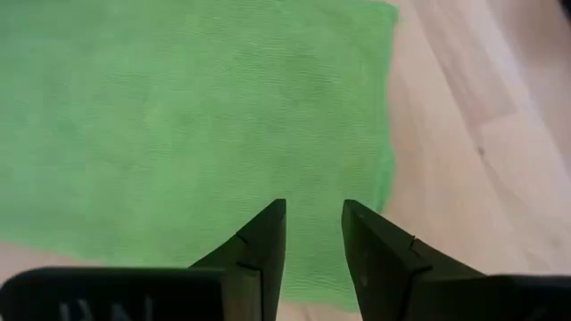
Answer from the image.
> is the point at x=221, y=43 behind the point at x=376, y=305 depth-wise
yes
> Distance of the point at x=310, y=300 from camera < 7.7 centimetres?
no
> Tell me if the point at x=266, y=85 is beyond 8.7 centimetres from the camera.
yes
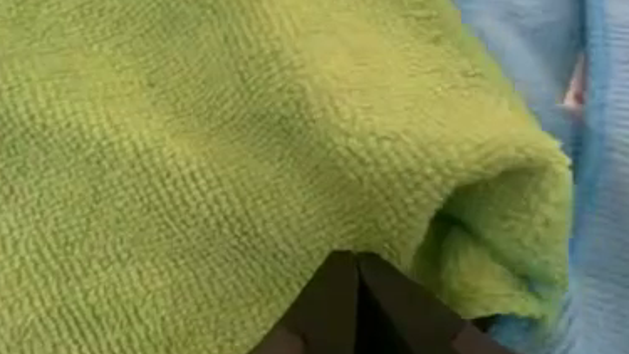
> is the point at x=410, y=349 behind the point at x=151, y=61 depth-wise
no
> Distance of the point at x=557, y=262 from camera < 8 centimetres?
no
> Tell me if the point at x=307, y=47 is beyond 5 centimetres from the camera.
yes
